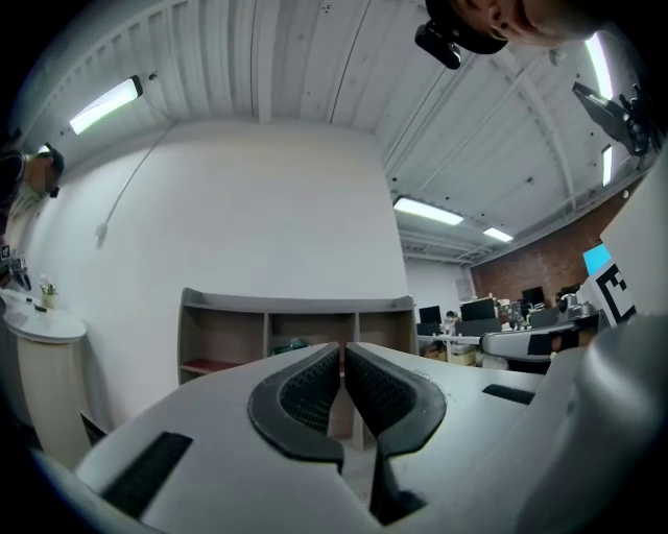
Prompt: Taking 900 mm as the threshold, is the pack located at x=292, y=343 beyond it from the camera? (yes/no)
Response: No

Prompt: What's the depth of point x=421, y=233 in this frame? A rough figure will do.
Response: Approximately 3199 mm

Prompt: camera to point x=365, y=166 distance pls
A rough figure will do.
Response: Approximately 1052 mm

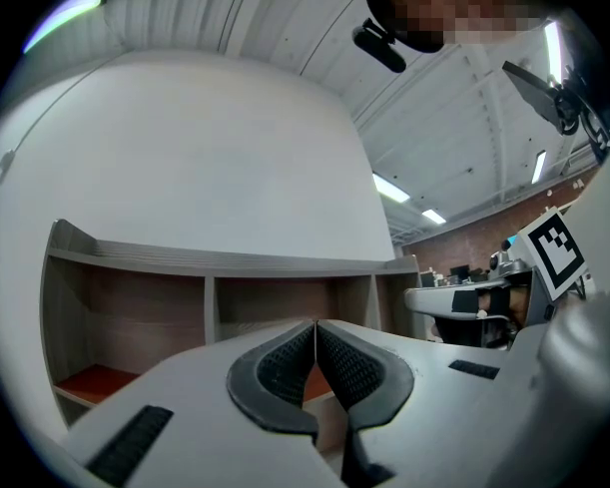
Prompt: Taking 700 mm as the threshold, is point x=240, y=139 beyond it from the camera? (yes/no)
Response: No

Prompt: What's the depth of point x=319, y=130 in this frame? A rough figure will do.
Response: Approximately 651 mm

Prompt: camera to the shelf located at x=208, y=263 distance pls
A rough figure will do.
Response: Approximately 265 mm

